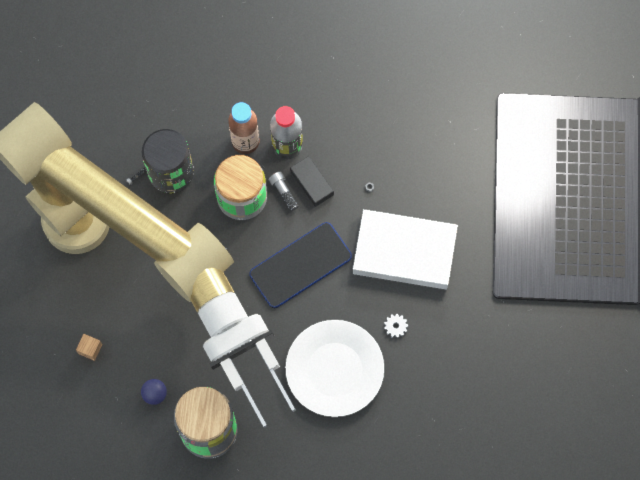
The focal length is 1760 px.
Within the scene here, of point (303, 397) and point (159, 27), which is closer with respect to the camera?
point (303, 397)

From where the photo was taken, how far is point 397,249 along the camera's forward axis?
109.60 inches

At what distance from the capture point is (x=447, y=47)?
2.912 meters

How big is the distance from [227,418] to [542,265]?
0.576 m

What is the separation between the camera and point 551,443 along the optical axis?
272.7 centimetres

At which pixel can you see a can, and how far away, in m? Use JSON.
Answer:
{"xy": [167, 161], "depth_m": 2.744}

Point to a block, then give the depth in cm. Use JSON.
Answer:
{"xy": [312, 181], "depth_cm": 282.4}

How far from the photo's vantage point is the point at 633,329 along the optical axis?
2776mm

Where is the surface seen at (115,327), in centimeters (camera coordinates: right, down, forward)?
(-32.4, 13.9, 278.3)

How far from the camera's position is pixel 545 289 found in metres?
2.783

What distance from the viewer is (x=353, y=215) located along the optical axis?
9.291 ft

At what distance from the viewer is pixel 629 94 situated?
2.887m

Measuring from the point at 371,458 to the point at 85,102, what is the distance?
0.751 m

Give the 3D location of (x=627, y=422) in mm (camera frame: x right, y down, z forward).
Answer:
(479, 284, 2735)

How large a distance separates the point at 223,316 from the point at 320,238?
29.0cm

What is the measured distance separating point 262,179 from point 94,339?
0.363 metres

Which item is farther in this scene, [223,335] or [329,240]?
[329,240]

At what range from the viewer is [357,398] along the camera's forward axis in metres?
2.736
